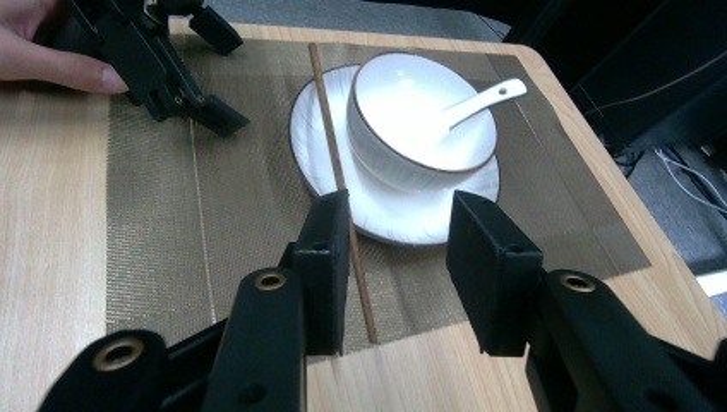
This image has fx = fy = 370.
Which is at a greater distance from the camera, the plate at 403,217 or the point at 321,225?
The more distant is the plate at 403,217.
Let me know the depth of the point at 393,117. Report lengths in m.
Its depth is about 0.289 metres.
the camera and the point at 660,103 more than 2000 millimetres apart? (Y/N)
N
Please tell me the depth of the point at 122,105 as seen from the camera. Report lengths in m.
Close to 0.281 metres.
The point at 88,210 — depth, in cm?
I'd estimate 23.6 centimetres.
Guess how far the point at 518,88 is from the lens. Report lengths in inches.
I'd estimate 11.2 inches.
